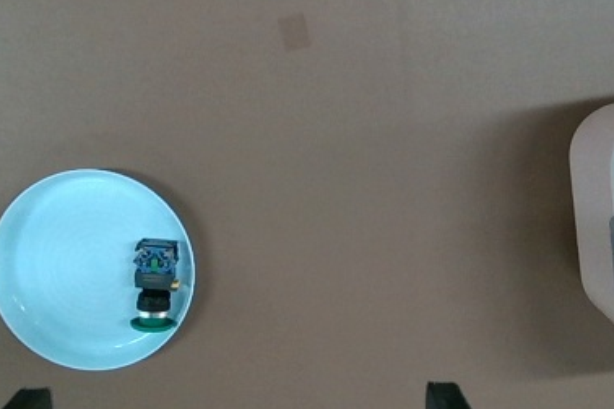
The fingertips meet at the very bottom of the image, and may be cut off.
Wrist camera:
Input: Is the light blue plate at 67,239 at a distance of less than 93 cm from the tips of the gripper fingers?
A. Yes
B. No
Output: A
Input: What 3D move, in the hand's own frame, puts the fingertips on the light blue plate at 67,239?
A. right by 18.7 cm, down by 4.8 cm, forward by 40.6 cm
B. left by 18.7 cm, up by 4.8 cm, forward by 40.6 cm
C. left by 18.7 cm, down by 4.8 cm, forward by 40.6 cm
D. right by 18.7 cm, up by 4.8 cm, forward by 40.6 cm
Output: C
